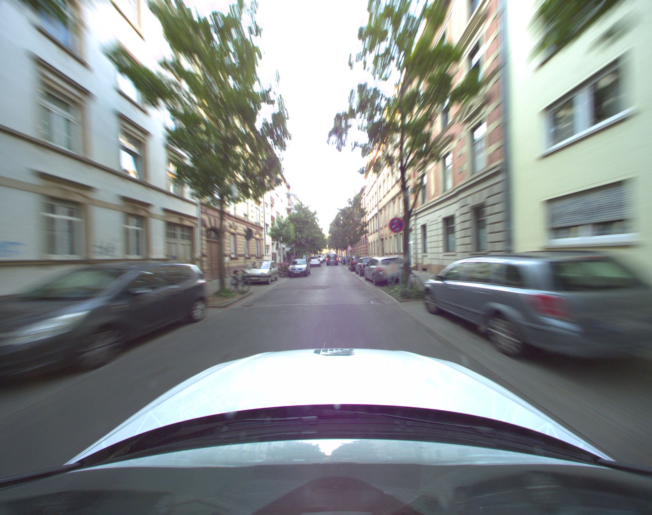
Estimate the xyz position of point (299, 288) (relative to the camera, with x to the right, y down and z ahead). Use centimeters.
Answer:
(-155, 164, 1240)

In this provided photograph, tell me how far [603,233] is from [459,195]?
6698 millimetres

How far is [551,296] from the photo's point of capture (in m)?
2.95

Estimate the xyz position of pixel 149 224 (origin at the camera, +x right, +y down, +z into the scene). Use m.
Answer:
(-8.28, -1.44, 11.17)

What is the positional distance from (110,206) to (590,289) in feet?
43.2

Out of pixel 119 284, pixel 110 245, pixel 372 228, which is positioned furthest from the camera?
pixel 372 228

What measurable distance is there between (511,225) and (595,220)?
270cm

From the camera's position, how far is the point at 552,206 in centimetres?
748

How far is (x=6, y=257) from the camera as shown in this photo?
20.3 feet

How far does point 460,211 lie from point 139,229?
49.4ft

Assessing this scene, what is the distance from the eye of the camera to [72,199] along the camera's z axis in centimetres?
785

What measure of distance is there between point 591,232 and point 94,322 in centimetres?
1093

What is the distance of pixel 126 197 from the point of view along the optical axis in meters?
9.94

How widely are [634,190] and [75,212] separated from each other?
15.7 m

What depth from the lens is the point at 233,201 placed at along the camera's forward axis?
12.8 m

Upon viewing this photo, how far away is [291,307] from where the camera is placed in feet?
25.1

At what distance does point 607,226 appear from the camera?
610cm

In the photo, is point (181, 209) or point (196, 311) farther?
point (181, 209)

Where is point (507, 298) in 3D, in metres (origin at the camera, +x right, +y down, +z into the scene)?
(2.53, 0.60, 3.49)

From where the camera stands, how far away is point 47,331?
325 cm

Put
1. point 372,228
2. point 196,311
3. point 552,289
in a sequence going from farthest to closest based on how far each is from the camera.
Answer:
point 372,228 → point 196,311 → point 552,289

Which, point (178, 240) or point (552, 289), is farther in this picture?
point (178, 240)

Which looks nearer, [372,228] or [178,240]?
[178,240]
